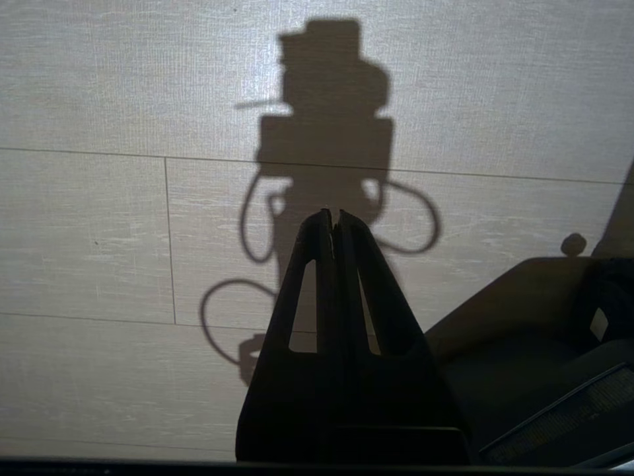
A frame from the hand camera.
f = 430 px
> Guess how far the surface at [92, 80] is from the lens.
Roughly 39.5 centimetres.
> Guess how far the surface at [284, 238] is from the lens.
Roughly 45.9 centimetres.
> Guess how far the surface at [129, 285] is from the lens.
Roughly 47.3 centimetres.
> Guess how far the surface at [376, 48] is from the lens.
Roughly 39.5 centimetres.
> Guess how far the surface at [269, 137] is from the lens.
Roughly 42.1 centimetres.
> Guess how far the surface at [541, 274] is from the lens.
Roughly 48.4 centimetres.
